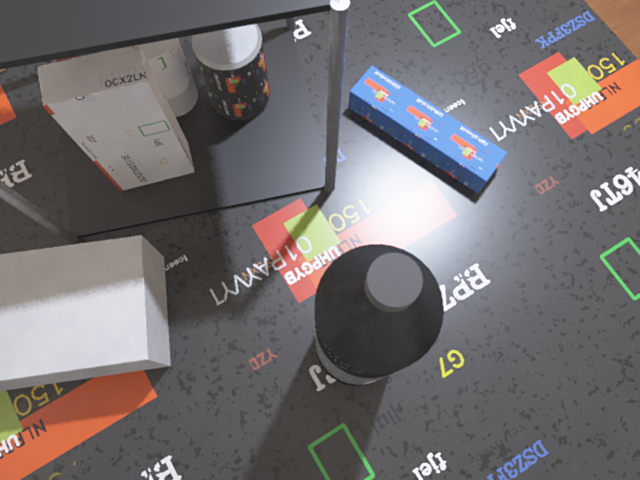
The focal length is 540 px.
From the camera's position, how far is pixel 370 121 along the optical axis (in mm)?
667

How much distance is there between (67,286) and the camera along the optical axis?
52.1 cm

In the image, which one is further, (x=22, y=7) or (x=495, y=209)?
(x=495, y=209)

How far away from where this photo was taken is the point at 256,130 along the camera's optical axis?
0.657 meters

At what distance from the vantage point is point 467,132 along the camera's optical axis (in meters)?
0.624

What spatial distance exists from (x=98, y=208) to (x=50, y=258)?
0.366 ft

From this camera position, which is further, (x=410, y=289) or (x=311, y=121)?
(x=311, y=121)

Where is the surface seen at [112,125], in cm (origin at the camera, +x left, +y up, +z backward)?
(19.5, 10.8, -50.7)

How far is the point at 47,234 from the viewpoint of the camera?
0.623 meters

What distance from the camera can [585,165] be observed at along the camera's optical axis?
65.2cm

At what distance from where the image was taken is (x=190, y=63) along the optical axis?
68.5 centimetres

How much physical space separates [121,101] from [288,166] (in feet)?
0.717

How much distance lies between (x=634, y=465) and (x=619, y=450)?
0.064 feet

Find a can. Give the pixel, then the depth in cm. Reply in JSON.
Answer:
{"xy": [234, 70], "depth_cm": 56.2}

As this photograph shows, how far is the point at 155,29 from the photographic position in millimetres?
342

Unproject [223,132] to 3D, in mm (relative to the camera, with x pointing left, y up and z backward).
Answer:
(117, 131, -656)

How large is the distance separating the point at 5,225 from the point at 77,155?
0.375ft

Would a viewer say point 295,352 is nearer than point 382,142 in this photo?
Yes

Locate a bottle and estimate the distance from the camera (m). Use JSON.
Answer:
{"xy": [375, 313], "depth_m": 0.312}
